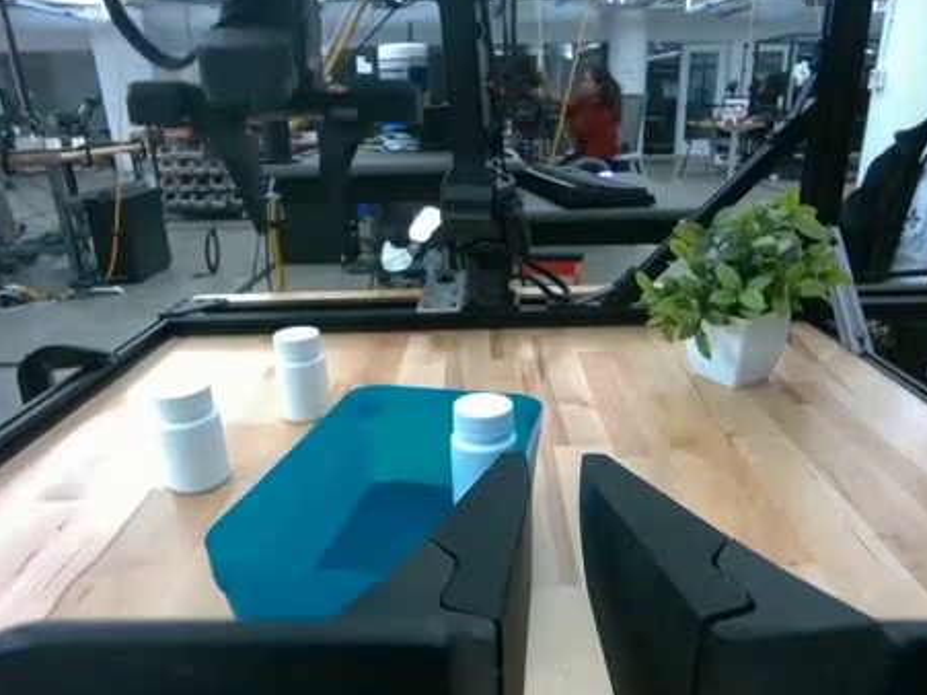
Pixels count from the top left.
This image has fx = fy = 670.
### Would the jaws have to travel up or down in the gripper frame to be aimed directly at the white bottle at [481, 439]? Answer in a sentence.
It's down.

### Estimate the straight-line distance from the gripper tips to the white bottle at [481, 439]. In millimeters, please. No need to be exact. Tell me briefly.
About 277 mm from the white bottle at [481, 439].

